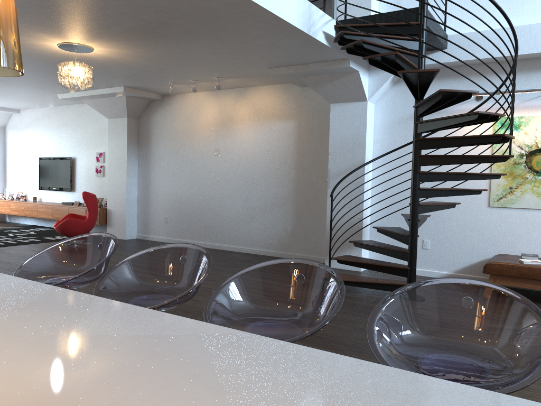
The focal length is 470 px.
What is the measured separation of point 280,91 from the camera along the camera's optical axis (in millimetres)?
8063

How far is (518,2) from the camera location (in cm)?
612

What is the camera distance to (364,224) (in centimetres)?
708

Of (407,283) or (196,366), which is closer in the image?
(196,366)

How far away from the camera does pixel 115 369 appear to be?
116 cm

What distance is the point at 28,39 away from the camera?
581 cm

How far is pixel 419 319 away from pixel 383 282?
3990 millimetres

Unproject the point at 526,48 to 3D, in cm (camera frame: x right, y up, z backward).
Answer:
(318, 191, -581)

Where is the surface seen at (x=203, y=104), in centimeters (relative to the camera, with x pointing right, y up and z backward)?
(-128, 189, -899)

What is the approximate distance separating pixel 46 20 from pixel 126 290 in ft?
13.6

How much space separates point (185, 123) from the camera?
30.3 feet

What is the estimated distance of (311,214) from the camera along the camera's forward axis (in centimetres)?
781

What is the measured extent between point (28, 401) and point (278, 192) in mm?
7212

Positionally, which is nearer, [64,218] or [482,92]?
[482,92]

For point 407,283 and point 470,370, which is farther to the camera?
point 407,283

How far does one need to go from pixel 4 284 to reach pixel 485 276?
6.04 meters

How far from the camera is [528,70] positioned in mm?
6076

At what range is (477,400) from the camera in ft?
3.42

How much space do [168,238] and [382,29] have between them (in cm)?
601

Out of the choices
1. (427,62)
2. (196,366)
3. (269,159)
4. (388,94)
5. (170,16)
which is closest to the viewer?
(196,366)

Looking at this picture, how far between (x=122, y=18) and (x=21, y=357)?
14.8ft

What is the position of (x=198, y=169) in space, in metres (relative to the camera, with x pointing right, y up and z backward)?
(-1.39, 0.64, -9.09)

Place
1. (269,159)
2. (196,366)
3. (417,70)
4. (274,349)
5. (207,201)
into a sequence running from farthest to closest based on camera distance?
(207,201), (269,159), (417,70), (274,349), (196,366)
